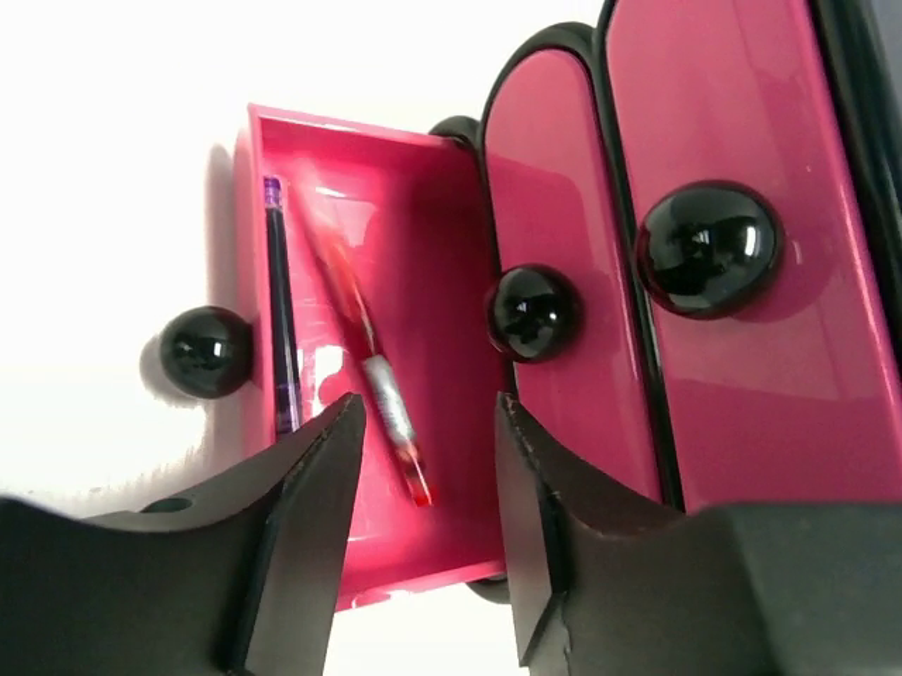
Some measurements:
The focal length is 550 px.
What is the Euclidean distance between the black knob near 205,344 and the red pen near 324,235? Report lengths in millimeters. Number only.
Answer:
76
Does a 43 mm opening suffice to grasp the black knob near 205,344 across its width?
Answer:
yes
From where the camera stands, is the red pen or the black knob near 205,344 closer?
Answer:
black knob
